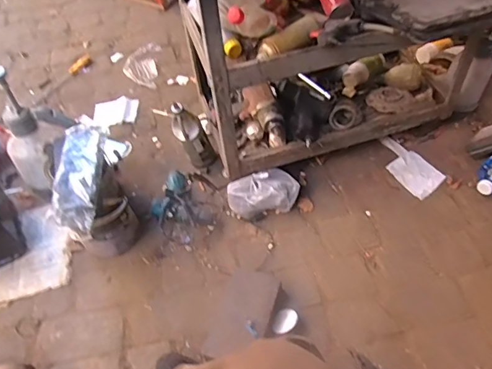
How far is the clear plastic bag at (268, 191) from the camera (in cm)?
121.4
